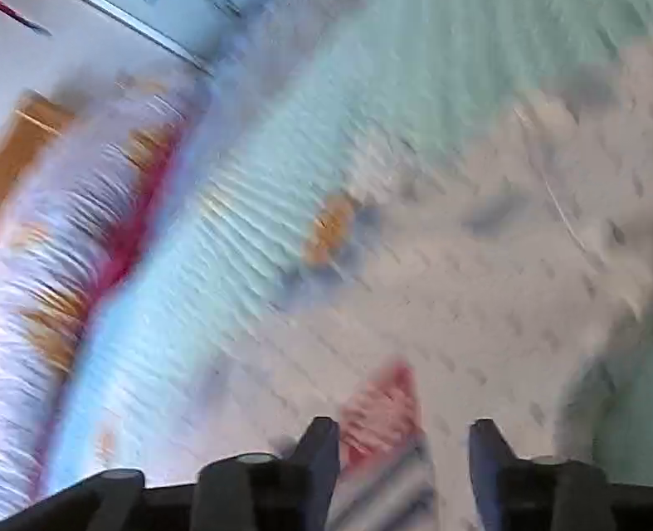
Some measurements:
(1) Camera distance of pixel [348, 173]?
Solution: About 43.2 centimetres.
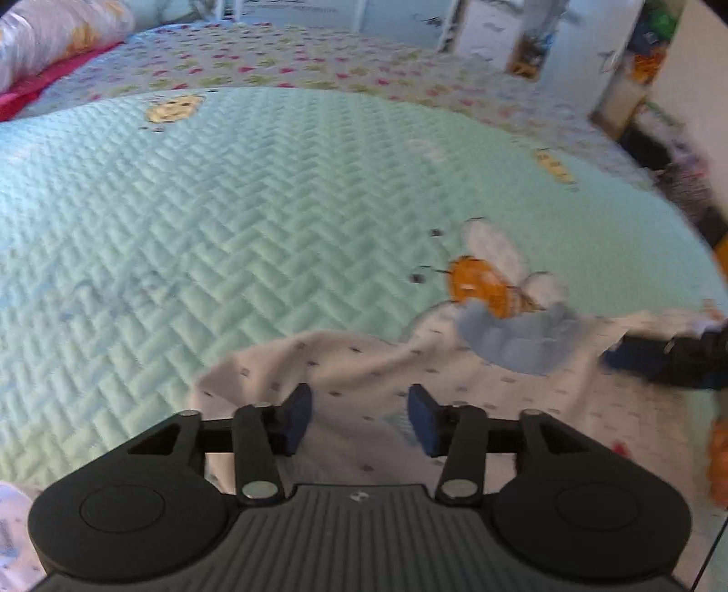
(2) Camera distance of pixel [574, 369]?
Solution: About 21.6 centimetres.
